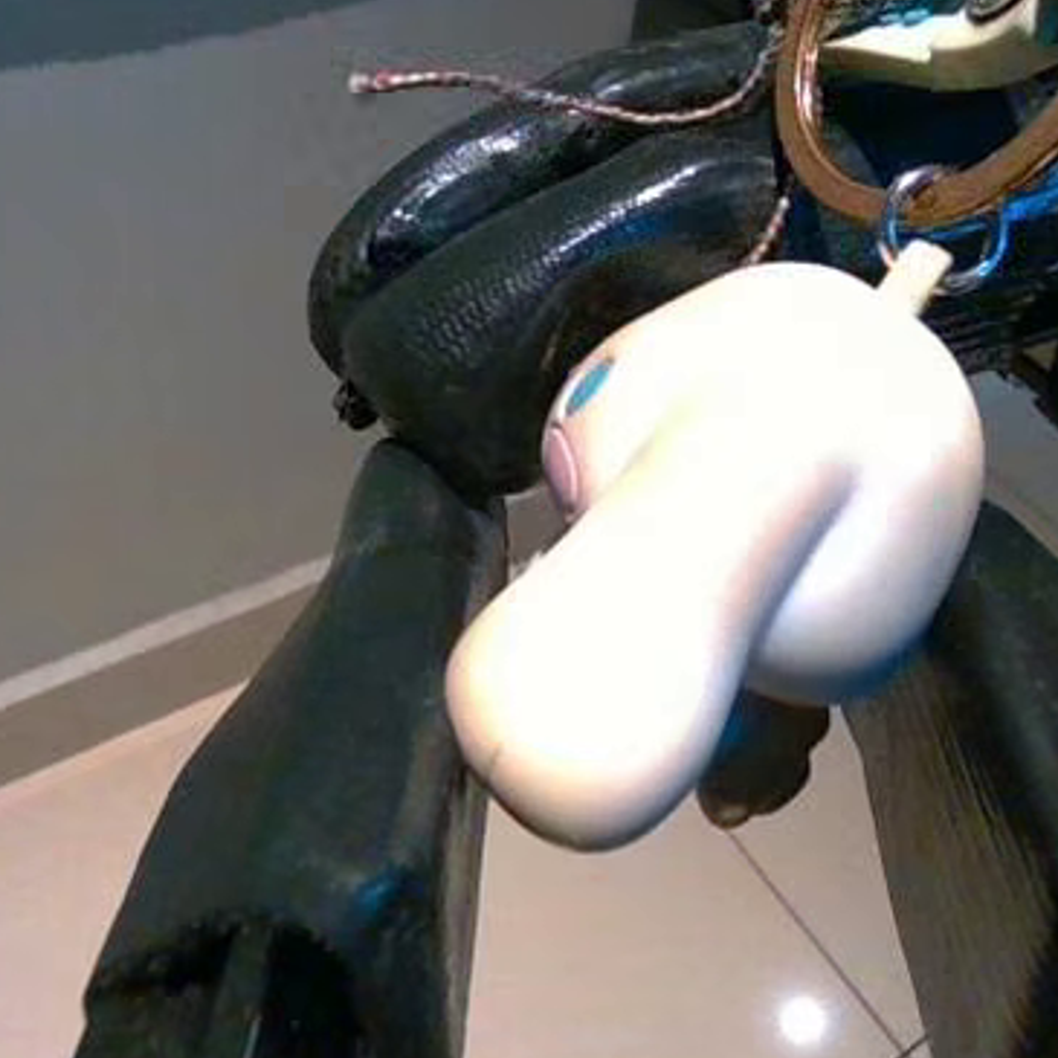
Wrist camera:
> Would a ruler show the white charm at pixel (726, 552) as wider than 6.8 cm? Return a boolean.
False
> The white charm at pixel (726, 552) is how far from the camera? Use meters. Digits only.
0.065
